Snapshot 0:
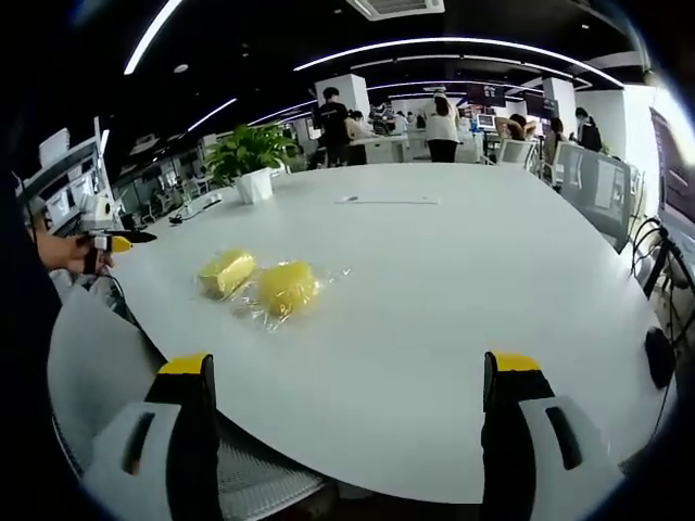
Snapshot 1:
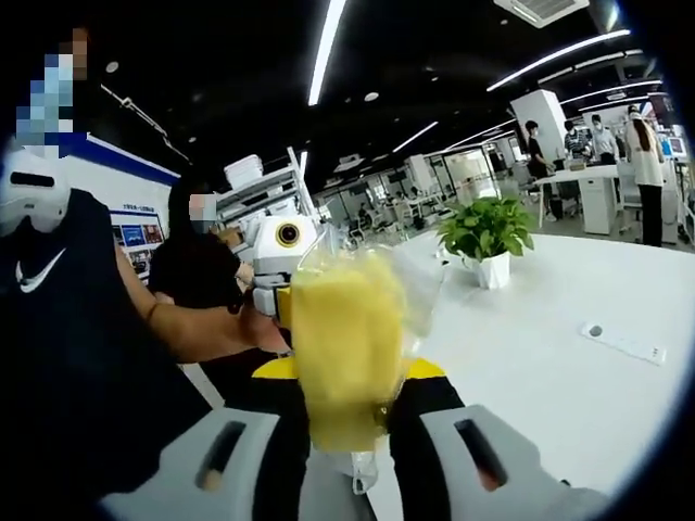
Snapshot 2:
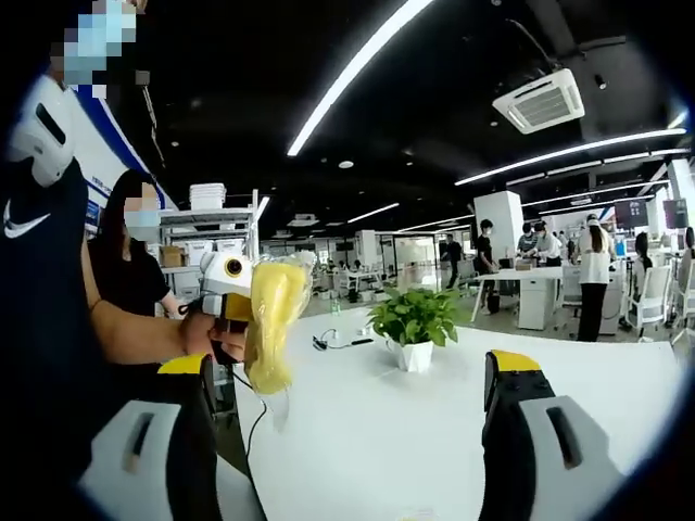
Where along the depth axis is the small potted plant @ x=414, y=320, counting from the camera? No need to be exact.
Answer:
Roughly 0.71 meters.
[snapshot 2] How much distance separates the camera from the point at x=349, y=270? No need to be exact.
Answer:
The point at x=349, y=270 sits about 5.57 meters away.
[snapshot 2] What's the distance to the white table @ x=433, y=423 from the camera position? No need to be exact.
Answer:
0.45 meters or so.
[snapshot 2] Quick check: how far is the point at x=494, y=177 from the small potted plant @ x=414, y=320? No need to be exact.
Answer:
Straight line: 4.62 meters.
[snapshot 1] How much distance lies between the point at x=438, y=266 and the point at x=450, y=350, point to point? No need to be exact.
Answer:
That's roughly 0.61 meters.
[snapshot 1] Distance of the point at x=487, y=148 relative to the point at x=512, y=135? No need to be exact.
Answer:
That's roughly 0.79 meters.
